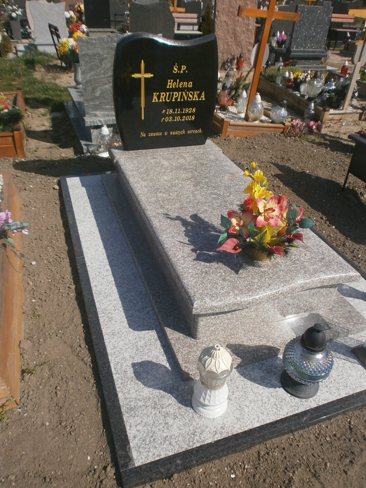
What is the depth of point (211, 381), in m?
1.24
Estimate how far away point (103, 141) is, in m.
3.47
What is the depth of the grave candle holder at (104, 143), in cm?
353.6
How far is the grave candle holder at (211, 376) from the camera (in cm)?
130.6
